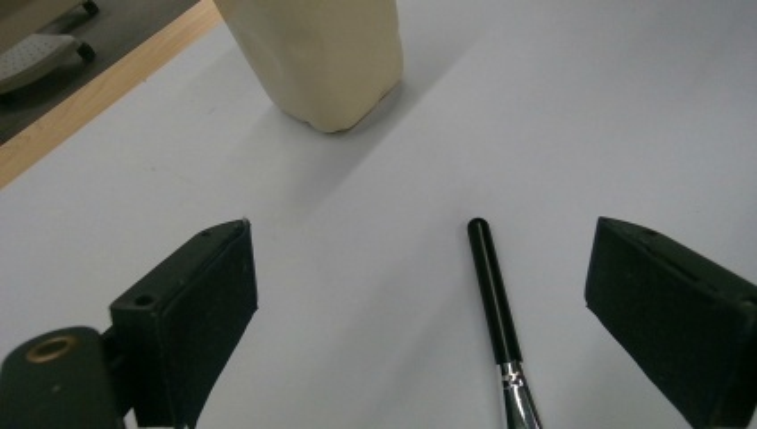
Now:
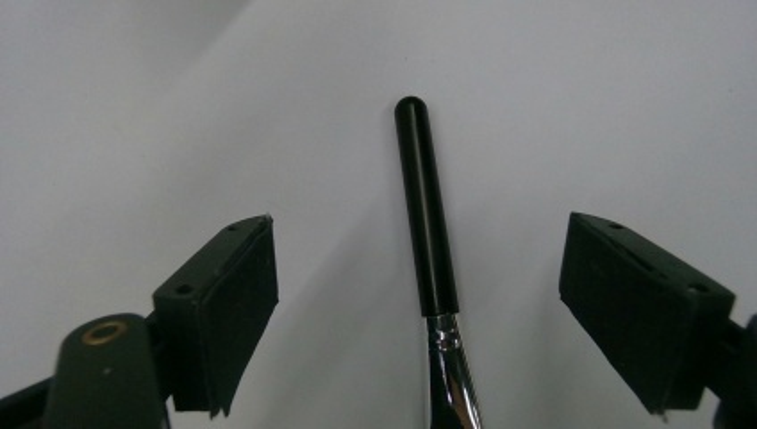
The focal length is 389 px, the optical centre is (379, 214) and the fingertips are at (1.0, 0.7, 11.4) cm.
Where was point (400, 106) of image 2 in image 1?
[471, 224]
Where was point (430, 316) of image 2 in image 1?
[503, 363]
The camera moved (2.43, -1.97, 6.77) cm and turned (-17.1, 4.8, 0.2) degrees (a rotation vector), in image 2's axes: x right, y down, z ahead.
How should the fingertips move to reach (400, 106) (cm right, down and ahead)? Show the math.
Match in image 1: (471, 224)
Lens distortion: small
Corrected for the turn = (471, 224) rotated by (17.1, -4.8, -0.2) degrees = (440, 106)
Disparity in x = 440 - 400 = 40 px
Pixels from centre = 440 - 379 = 61 px
Depth = (focal length * move right - pixels from centre * move ahead) / disparity = (389 * 2.43 - 61 * 6.77) / 40 = (945.27 - 412.97) / 40 = 532.3 / 40 = 13.3 cm
Right of the camera = (x - centre x) * depth / focal length = (400 - 379) * 13.3 / 389 = 0.7 cm
Down from the camera = (y - centre y) * depth / focal length = (106 - 214) * 13.3 / 389 = -3.7 cm
From the fingertips = (right, down, depth) - fingertips = (0.7, -3.7, 13.3) - (1.0, 0.7, 11.4) = (-0.3, -4.4, 1.9) cm
If I closed now, would that point be between the fingertips? no
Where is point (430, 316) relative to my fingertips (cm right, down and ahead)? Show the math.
Match in image 1: (503, 363)
Lens distortion: small
Corrected for the turn = (503, 363) rotated by (17.1, -4.8, -0.2) degrees = (461, 238)
Disparity in y = 238 - 316 = -78 px
Pixels from centre = 238 - 214 = 24 px
Depth = (focal length * move down - pixels from centre * move ahead) / disparity = (389 * (-1.97) - 24 * 6.77) / (-78) = (-766.33 - 162.48) / (-78) = -928.81 / (-78) = 11.9 cm
Right of the camera = (x - centre x) * depth / focal length = (430 - 379) * 11.9 / 389 = 1.6 cm
Down from the camera = (y - centre y) * depth / focal length = (316 - 214) * 11.9 / 389 = 3.1 cm
From the fingertips = (right, down, depth) - fingertips = (1.6, 3.1, 11.9) - (1.0, 0.7, 11.4) = (0.6, 2.4, 0.5) cm
If I closed now, would that point be between the fingertips? no
